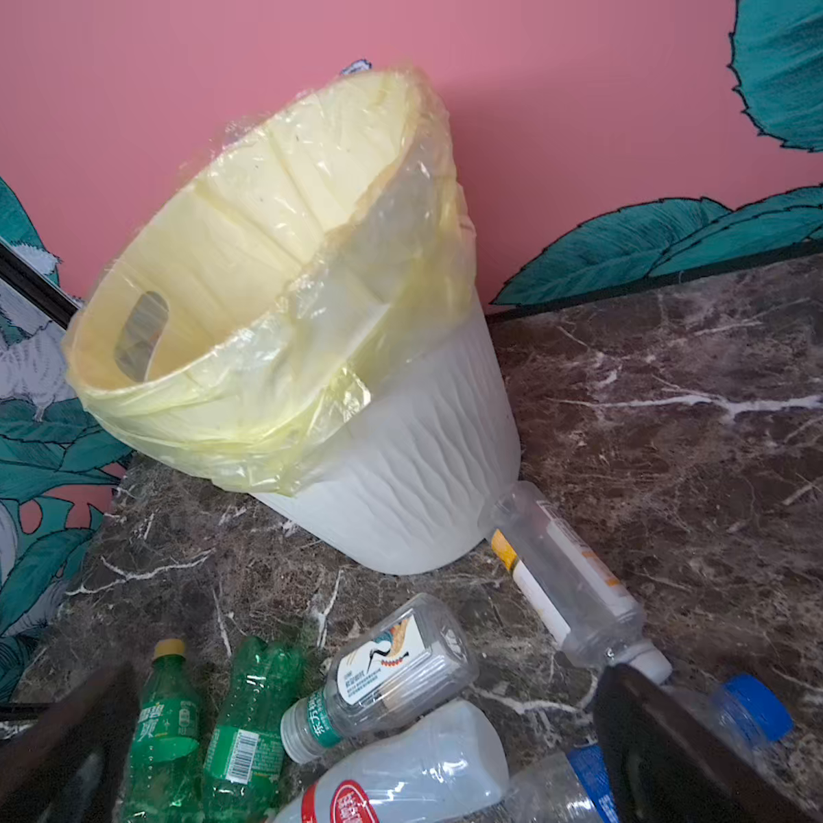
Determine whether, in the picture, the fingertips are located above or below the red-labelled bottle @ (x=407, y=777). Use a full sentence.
In the picture, the fingertips are above the red-labelled bottle @ (x=407, y=777).

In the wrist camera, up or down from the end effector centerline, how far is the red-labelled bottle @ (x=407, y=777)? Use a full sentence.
Looking through the wrist camera, the vertical separation between the gripper's forward line and the red-labelled bottle @ (x=407, y=777) is 9.1 inches down.

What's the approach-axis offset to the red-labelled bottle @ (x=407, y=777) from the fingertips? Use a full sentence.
Looking down the gripper's axis, the fingertips are behind the red-labelled bottle @ (x=407, y=777) by 4.2 inches.

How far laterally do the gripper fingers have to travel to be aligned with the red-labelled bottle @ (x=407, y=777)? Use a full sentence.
The side offset from the fingertips to the red-labelled bottle @ (x=407, y=777) works out to 1.2 inches right.

